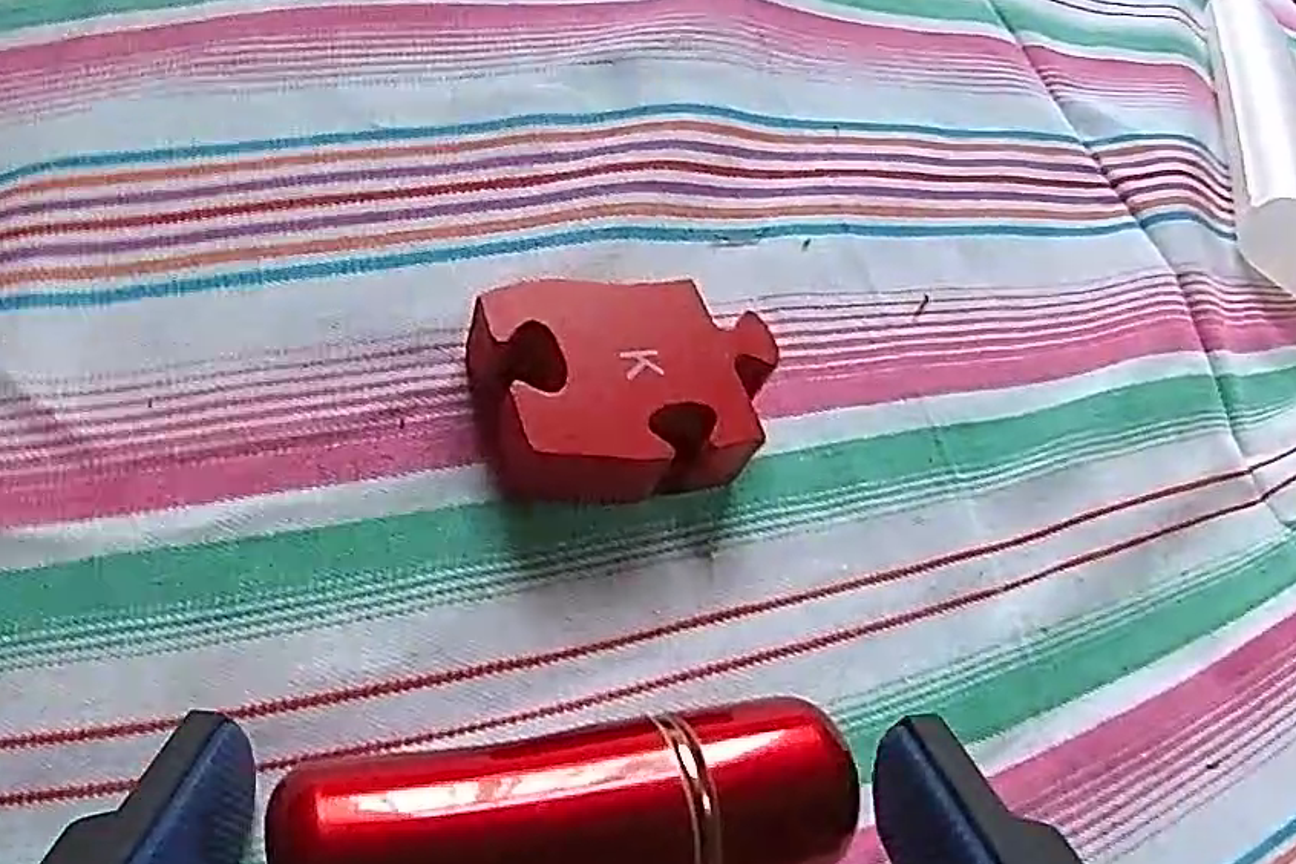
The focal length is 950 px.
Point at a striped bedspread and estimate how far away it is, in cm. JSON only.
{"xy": [121, 36], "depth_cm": 16.6}
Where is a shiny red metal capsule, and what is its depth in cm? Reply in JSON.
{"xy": [561, 840], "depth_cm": 10.0}
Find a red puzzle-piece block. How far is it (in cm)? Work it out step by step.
Pixel: (619, 388)
Endpoints: (619, 503), (624, 282)
Span in pixels = sqrt((624 - 619)**2 + (503 - 282)**2) = 221 px
True span ~ 3.5 cm
Distance from the camera = focal length * true span / span in pixels = 950 * 3.5 / 221 = 15.0 cm
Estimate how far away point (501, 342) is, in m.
0.139
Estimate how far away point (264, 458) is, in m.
0.137
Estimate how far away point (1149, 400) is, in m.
0.183
